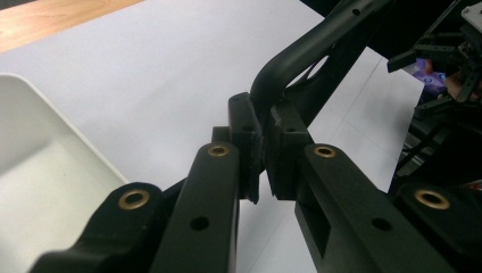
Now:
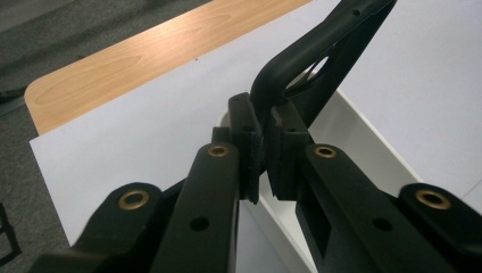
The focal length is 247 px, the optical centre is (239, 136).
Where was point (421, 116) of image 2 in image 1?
[191, 111]
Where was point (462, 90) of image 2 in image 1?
[226, 87]
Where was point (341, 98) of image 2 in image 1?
[40, 96]
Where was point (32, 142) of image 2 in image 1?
out of view
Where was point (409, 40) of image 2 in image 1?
[187, 50]
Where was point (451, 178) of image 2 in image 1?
hidden
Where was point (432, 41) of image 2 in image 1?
[206, 50]
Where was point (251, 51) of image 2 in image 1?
[16, 66]
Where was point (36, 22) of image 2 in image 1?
out of view
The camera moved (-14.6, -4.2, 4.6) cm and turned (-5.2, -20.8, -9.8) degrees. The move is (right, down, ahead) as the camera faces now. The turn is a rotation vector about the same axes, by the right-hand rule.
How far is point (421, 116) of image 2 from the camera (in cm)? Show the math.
Match in image 1: (191, 111)
Lens distortion: small
Corrected for the turn = (191, 111) rotated by (5.2, 20.8, 9.8) degrees = (288, 88)
Disparity in x = 288 − 421 = -133 px
Pixels from centre = 288 − 239 = 49 px
Depth = (focal length × move right − pixels from centre × move ahead) ÷ disparity = (247 × (-14.6) − 49 × 4.6) ÷ (-133) = (-3606.2 − 225.4) ÷ (-133) = -3831.6 ÷ (-133) = 28.8 cm
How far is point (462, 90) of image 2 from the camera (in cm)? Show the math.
Match in image 1: (226, 87)
Lens distortion: small
Corrected for the turn = (226, 87) rotated by (5.2, 20.8, 9.8) degrees = (330, 66)
Disparity in x = 330 − 462 = -132 px
Pixels from centre = 330 − 239 = 91 px
Depth = (focal length × move right − pixels from centre × move ahead) ÷ disparity = (247 × (-14.6) − 91 × 4.6) ÷ (-132) = (-3606.2 − 418.6) ÷ (-132) = -4024.8 ÷ (-132) = 30.5 cm
